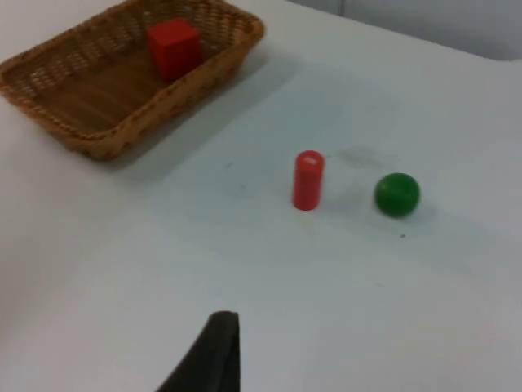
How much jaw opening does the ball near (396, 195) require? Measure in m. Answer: 0.043 m.
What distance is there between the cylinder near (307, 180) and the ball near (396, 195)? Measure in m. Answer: 0.087 m.
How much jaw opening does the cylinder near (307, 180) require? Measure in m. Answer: 0.027 m.
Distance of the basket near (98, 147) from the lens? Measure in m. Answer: 0.498 m.
